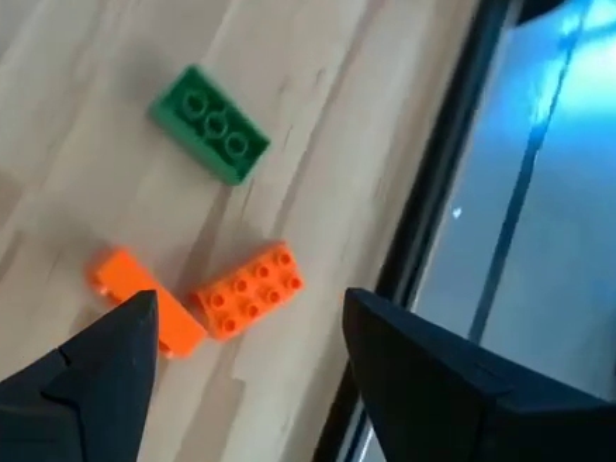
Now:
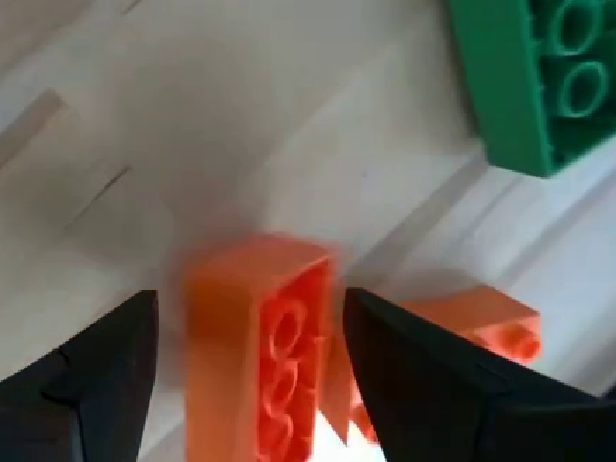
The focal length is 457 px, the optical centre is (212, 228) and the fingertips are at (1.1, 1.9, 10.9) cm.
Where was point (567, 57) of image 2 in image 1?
[222, 135]
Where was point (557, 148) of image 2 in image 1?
[239, 170]
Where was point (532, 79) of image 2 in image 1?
[208, 150]
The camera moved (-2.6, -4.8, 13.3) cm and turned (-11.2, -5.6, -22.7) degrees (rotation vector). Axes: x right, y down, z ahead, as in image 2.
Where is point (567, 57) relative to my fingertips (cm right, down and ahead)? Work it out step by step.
Same point in image 1: (222, 135)
Lens distortion: small
With the camera's turn undone = (222, 135) rotated by (11.2, 5.6, 22.7) degrees = (324, 59)
Disparity in x = 324 − 567 = -243 px
Pixels from centre = 324 − 212 = 112 px
Depth = (focal length × move right − pixels from centre × move ahead) ÷ disparity = (457 × (-2.6) − 112 × 13.3) ÷ (-243) = (-1188.2 − 1489.6) ÷ (-243) = -2677.8 ÷ (-243) = 11.0 cm
Right of the camera ≈ 8.7 cm
Down from the camera ≈ -4.2 cm
Offset = (right, down, depth) − fingertips = (8.7, -4.2, 11.0) − (1.1, 1.9, 10.9) = (7.6, -6.1, 0.1) cm
Is that point where the fingertips would close? no
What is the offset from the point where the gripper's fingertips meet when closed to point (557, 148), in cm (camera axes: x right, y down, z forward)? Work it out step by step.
Same point in image 1: (239, 170)
Lens distortion: small
With the camera's turn undone = (239, 170) rotated by (11.2, 5.6, 22.7) degrees = (325, 102)
Disparity in x = 325 − 557 = -232 px
Pixels from centre = 325 − 212 = 113 px
Depth = (focal length × move right − pixels from centre × move ahead) ÷ disparity = (457 × (-2.6) − 113 × 13.3) ÷ (-232) = (-1188.2 − 1502.9) ÷ (-232) = -2691.1 ÷ (-232) = 11.6 cm
Right of the camera ≈ 8.9 cm
Down from the camera ≈ -2.1 cm
Offset = (right, down, depth) − fingertips = (8.9, -2.1, 11.6) − (1.1, 1.9, 10.9) = (7.8, -4.0, 0.7) cm
Is that point where the fingertips would close? no
